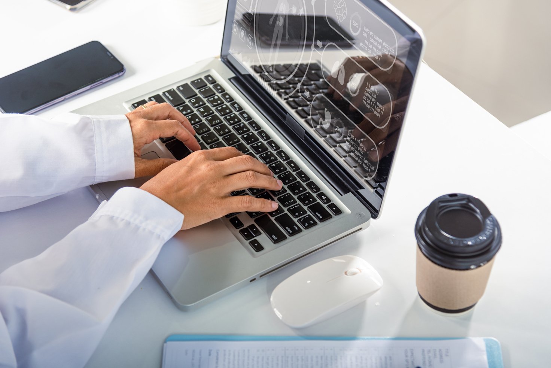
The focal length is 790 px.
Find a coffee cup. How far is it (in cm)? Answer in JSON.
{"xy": [454, 252], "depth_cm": 73.7}
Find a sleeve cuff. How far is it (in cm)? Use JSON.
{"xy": [142, 211], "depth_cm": 82.9}
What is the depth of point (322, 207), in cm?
88.5
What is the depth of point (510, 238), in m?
0.884
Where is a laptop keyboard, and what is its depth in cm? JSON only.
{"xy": [256, 145], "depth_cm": 96.0}
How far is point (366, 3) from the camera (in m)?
0.810
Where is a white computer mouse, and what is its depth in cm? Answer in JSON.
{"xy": [324, 291], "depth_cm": 81.0}
